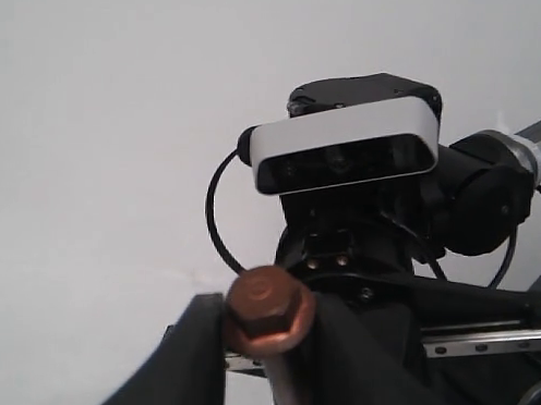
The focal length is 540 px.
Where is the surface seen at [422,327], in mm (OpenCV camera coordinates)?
(62, 51, 222)

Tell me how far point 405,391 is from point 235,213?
2.105ft

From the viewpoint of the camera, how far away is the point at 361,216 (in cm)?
24.0

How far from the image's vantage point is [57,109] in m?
0.630

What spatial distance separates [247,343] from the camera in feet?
0.344

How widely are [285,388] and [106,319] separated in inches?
22.09

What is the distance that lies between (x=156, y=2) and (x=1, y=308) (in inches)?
15.35

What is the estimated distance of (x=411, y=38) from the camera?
2.085 ft

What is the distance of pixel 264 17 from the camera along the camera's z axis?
2.001ft

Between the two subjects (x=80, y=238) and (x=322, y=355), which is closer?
(x=322, y=355)

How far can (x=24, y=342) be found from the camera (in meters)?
0.577

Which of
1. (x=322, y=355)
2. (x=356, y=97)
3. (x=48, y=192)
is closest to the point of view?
(x=322, y=355)

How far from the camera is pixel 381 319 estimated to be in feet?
0.701

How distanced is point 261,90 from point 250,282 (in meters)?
0.557

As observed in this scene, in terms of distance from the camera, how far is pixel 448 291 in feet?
0.709

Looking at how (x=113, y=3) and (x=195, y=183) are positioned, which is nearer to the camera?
(x=113, y=3)

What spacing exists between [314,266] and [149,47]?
1.503ft

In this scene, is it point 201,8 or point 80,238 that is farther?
point 80,238

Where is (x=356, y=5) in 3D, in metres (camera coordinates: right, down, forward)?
(0.097, -0.225, 0.614)

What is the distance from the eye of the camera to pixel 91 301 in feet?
2.159

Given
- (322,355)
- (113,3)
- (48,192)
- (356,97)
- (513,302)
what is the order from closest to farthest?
(322,355)
(513,302)
(356,97)
(113,3)
(48,192)

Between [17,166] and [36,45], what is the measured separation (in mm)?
150

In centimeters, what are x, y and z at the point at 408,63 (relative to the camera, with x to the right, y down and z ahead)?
(16.5, -16.7, 64.9)
